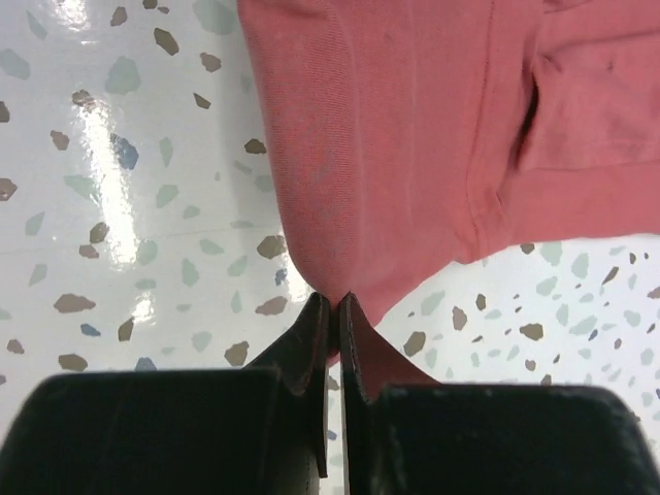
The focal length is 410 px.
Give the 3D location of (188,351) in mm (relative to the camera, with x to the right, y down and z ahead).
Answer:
(-96, 62, 260)

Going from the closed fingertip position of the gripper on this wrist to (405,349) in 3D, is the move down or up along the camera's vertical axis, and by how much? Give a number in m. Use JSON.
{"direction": "down", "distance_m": 0.052}

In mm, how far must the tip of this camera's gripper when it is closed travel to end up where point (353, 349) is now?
58

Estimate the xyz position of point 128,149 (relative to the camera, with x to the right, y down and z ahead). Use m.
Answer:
(-0.112, -0.056, 0.216)

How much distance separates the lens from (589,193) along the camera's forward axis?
287 mm

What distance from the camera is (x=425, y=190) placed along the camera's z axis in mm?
249

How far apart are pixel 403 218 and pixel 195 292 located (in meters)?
0.136

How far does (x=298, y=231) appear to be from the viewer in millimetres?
146

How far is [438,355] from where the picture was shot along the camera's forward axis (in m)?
0.310

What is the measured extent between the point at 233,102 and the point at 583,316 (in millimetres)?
314

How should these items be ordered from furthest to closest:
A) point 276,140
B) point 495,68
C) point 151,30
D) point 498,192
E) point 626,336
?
1. point 626,336
2. point 498,192
3. point 495,68
4. point 151,30
5. point 276,140

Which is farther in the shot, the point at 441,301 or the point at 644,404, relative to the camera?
the point at 644,404

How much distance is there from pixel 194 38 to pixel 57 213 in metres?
0.119

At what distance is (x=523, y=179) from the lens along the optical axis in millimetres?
267

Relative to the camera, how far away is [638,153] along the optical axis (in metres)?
0.278

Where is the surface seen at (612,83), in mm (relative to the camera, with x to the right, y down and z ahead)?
(168, -105, 246)

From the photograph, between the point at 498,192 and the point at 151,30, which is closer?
the point at 151,30

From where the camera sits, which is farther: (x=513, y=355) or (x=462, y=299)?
(x=513, y=355)

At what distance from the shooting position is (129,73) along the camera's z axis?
0.205 m

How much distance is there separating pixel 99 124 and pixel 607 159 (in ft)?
1.031

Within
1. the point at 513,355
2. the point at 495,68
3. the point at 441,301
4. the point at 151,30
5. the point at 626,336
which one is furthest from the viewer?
the point at 626,336

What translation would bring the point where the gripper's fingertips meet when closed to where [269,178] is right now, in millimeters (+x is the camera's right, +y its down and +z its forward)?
(-39, -62, 89)

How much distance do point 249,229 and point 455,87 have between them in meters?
0.145

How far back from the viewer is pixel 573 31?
24.7 centimetres

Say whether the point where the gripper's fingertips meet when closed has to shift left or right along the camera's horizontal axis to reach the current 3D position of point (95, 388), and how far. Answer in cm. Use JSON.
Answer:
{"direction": "left", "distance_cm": 1.9}

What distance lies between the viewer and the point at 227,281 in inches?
9.91

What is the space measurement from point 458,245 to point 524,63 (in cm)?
11.5
